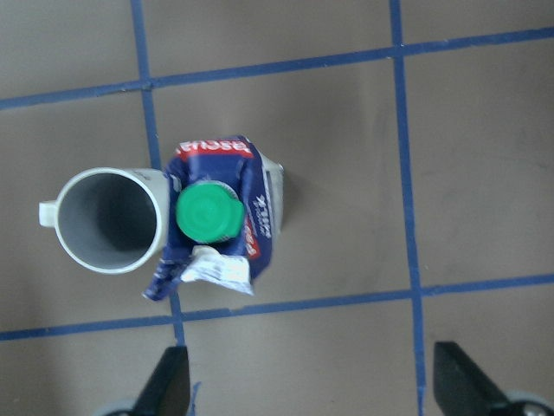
- nearer the camera? the spot at column 394, row 56 or the spot at column 190, row 247
Answer in JSON.
- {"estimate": "spot at column 190, row 247"}
- Compute the depth of the spot at column 334, row 170 in camera coordinates. I need it in centimeters. Answer in JSON.
- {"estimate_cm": 39.4}
- From the camera, how far is the spot at column 364, row 22? I need it in centimeters. Answer in JSON.
- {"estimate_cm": 37.6}
- Depth of the spot at column 148, row 130 from the viewer? I need it in centimeters. Answer in JSON.
- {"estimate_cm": 39.6}
- Tell me the distance from the viewpoint to the spot at column 330, row 163. I need it in centimeters. Answer in JSON.
- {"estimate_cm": 39.4}
